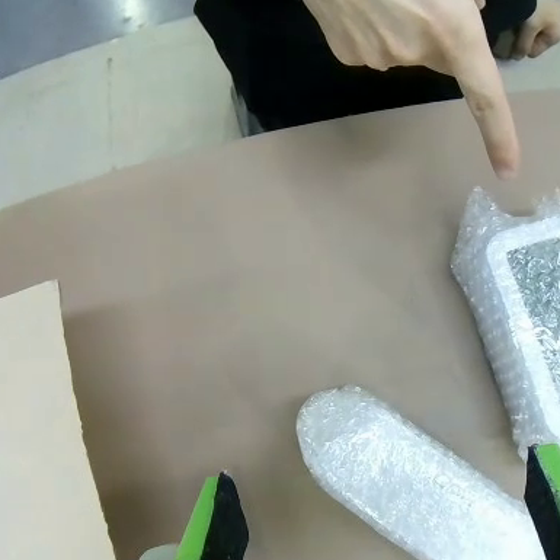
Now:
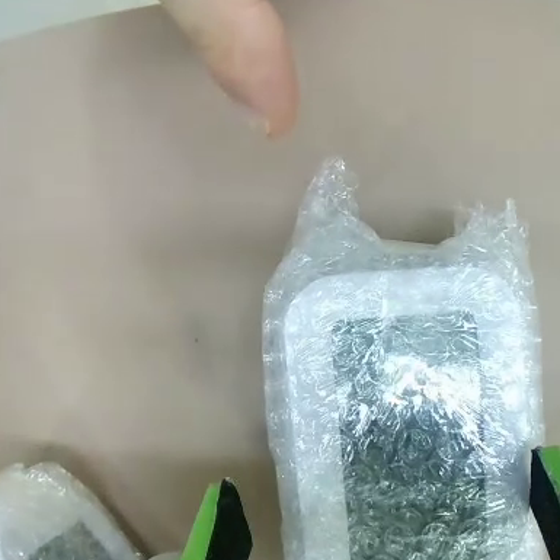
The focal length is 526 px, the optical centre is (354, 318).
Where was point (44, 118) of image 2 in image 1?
[268, 192]
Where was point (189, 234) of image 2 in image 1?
[391, 246]
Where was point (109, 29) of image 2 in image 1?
[296, 136]
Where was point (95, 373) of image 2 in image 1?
[350, 335]
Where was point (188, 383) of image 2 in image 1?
[411, 326]
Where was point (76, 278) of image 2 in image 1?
[324, 283]
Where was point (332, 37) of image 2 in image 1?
[432, 132]
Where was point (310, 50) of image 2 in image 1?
[424, 140]
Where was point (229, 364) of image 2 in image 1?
[432, 310]
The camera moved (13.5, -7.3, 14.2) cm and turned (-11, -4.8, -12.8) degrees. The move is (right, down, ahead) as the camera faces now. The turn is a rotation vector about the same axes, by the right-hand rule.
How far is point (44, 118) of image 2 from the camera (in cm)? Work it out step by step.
Same point in image 1: (268, 192)
Lens distortion: too large to triangulate
Estimated depth ~ 19.4 cm
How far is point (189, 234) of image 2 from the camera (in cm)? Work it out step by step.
Same point in image 1: (391, 246)
Lens distortion: too large to triangulate
Estimated depth ~ 19.4 cm
